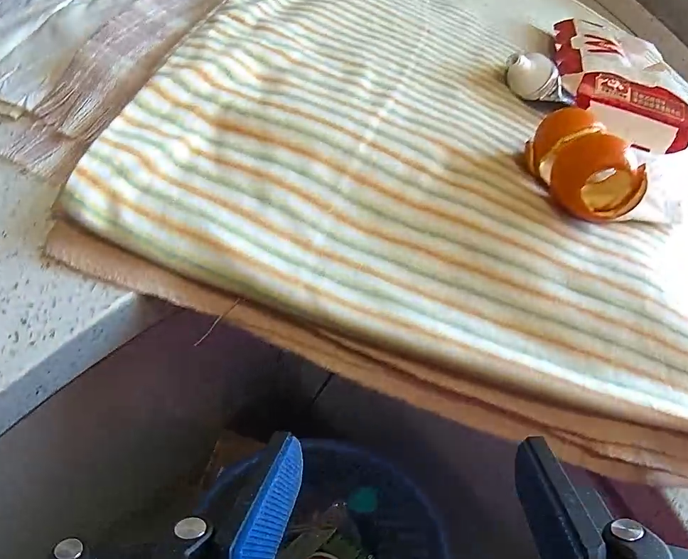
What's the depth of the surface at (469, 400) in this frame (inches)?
7.1in
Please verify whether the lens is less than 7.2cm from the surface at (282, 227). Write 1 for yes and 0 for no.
0
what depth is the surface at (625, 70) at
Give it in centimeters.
22.5cm
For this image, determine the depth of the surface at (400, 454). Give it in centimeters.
49.0cm
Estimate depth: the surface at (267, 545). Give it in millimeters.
84mm
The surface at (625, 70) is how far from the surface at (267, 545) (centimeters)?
31.8cm
